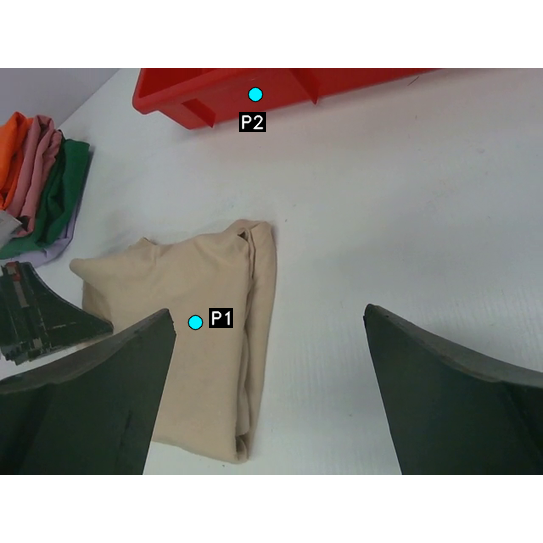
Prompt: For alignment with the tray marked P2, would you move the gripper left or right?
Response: Left.

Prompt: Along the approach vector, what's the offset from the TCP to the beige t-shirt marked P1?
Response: 10.4 cm.

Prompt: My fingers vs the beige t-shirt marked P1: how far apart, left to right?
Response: 8.1 cm left.

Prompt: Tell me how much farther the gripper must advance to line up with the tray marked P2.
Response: 27.5 cm.

